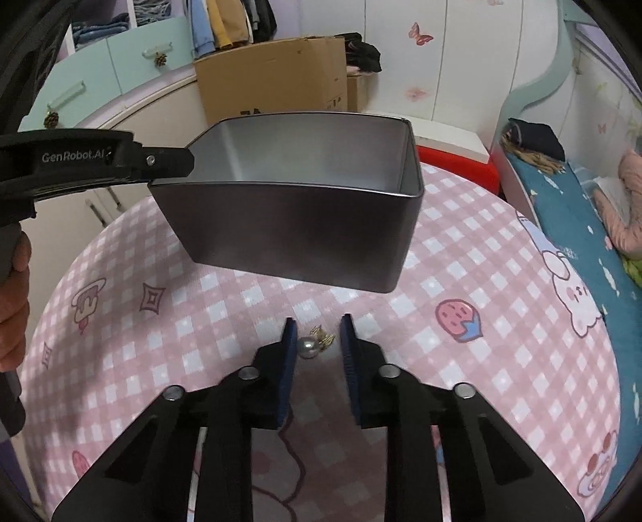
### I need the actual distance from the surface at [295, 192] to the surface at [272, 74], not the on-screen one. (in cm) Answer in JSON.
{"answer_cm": 71.3}

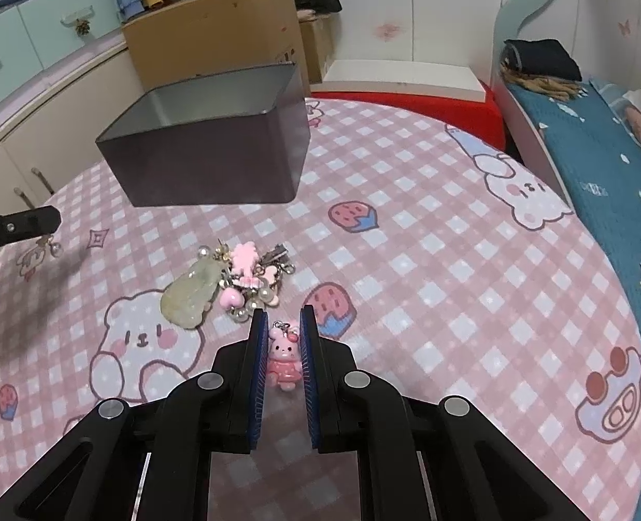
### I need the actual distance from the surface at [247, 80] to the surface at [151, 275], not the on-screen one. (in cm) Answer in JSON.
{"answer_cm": 17.4}

